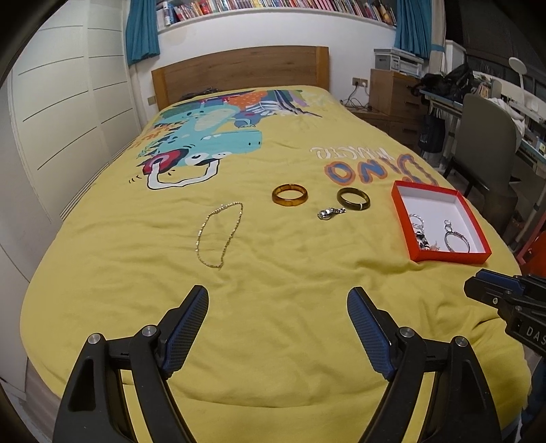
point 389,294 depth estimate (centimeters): 27.3
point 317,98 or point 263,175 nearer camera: point 263,175
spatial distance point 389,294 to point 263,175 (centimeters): 39.2
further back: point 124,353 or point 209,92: point 209,92
